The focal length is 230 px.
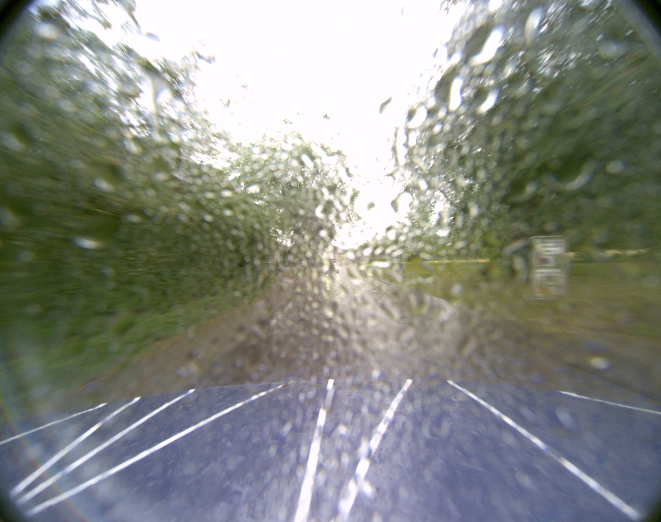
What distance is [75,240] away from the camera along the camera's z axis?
128 inches

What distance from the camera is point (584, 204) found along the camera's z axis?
6.20 meters

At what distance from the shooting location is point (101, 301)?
3.60 m

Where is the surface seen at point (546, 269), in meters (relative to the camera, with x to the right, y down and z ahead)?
(5.53, 0.15, 5.98)

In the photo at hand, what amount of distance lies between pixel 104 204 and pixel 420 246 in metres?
23.8

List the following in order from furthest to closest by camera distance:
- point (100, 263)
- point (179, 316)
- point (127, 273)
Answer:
point (179, 316) → point (127, 273) → point (100, 263)

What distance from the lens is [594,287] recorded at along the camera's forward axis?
7.19m

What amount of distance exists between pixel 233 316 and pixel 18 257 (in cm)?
442

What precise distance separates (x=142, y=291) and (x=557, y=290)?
960 cm

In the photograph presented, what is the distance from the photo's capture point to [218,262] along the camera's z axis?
24.9ft

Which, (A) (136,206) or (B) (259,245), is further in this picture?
(B) (259,245)

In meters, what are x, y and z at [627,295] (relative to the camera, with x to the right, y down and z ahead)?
(7.79, 0.84, 6.12)

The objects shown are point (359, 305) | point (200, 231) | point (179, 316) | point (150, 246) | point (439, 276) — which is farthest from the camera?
point (439, 276)

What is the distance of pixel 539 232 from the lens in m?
8.05

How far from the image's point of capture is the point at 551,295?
6.01 m

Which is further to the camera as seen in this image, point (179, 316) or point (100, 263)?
point (179, 316)

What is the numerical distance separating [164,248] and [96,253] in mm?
1333

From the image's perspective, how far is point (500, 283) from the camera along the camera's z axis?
32.5 feet

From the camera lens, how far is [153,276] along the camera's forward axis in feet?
15.6

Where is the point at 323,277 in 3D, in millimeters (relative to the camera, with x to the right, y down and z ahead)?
(-891, 1463, 24111)

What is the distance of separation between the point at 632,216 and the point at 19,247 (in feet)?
44.0

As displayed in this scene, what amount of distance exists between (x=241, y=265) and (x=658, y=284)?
45.0 feet

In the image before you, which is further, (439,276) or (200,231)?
(439,276)
